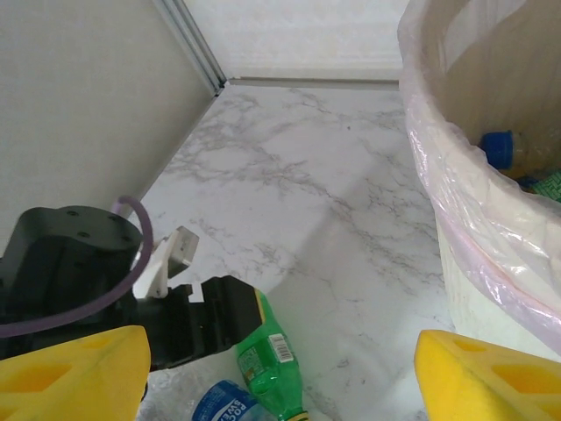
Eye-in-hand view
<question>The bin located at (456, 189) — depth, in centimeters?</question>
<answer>11.8 cm</answer>
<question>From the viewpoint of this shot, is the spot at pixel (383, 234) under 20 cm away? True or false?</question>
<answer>false</answer>
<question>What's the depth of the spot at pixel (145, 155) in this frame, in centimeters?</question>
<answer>72.5 cm</answer>
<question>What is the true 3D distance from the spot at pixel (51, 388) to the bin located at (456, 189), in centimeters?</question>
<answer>12.3 cm</answer>
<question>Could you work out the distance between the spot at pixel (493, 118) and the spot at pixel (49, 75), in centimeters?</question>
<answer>62.6 cm</answer>
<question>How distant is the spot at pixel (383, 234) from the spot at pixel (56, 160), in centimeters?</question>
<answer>54.7 cm</answer>
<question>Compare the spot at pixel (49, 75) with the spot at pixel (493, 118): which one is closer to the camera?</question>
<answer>the spot at pixel (493, 118)</answer>
